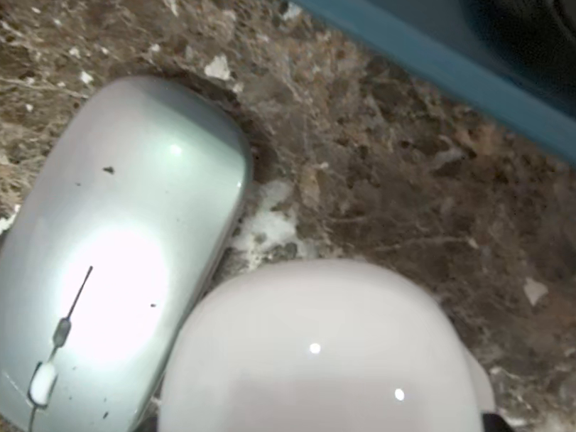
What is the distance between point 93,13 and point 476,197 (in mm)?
134

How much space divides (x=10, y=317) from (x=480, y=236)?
140mm

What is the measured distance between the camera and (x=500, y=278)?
0.482 ft

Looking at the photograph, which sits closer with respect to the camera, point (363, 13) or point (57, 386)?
point (363, 13)

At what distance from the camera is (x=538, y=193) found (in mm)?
142

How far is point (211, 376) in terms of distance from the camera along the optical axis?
8.1cm

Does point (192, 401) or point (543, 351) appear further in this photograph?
point (543, 351)

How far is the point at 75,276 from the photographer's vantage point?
0.138 metres

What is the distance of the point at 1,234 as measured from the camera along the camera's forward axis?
0.549 feet

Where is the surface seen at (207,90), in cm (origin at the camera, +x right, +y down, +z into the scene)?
(-2.5, -3.8, 15.2)

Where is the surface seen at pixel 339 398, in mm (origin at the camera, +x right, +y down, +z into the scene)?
(9, 27, 78)

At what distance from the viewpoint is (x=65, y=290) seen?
0.138 m

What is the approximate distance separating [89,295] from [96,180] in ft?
0.098

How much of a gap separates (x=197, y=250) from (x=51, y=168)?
4.7cm

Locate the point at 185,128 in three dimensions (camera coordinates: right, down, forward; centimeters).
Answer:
(-2.9, -2.4, 13.8)

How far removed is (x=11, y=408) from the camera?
0.501ft

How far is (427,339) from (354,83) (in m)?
0.088

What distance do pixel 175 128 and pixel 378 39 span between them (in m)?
0.076

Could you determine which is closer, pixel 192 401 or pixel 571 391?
pixel 192 401

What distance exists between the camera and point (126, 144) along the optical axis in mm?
136

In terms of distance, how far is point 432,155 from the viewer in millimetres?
145
